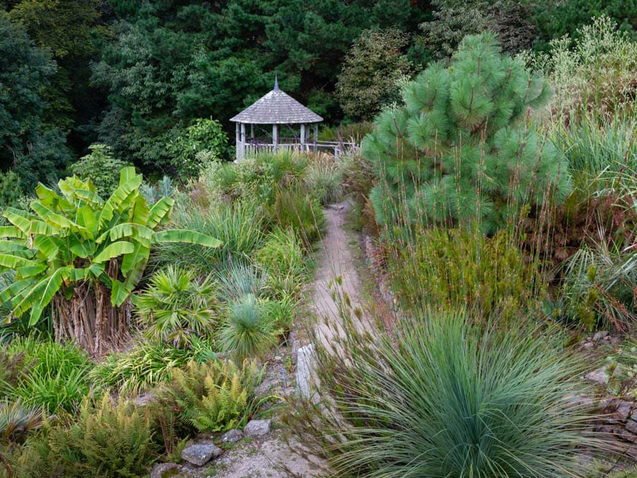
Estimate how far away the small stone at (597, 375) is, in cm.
350.3
